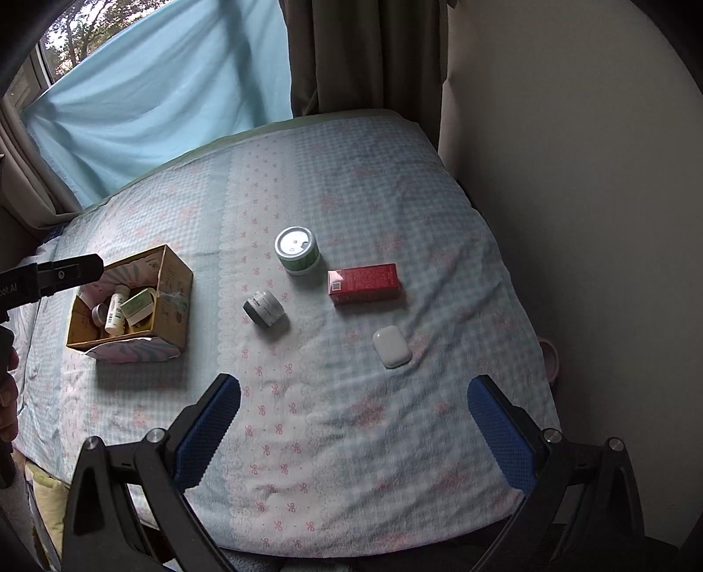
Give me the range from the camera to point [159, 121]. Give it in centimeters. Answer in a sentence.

In camera coordinates, point [159, 121] has a depth of 68.5 cm.

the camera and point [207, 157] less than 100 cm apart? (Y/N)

Y

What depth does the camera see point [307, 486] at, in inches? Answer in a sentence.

From the lens, point [307, 486] is about 11.9 in away.

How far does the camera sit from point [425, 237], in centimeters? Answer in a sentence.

Looking through the camera, point [425, 237] is about 45.6 cm away.

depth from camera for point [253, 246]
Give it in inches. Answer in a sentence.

Seen from the camera, point [253, 246] lies at a depth of 19.1 in.

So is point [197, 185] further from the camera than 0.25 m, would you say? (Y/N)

Y

